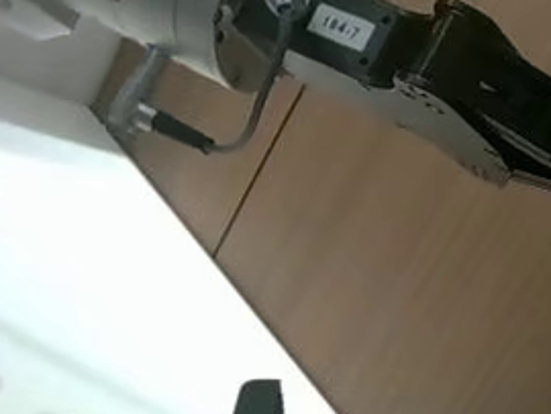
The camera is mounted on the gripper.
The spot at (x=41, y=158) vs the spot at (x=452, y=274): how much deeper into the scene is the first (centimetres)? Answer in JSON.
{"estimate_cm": 28.0}
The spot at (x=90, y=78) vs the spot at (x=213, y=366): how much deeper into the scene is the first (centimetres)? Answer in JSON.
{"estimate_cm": 54.0}
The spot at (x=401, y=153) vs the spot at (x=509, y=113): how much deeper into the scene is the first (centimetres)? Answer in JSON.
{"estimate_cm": 43.9}
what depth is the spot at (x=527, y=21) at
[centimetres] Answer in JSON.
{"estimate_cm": 58.2}
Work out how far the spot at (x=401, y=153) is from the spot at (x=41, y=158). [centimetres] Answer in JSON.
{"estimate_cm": 39.0}
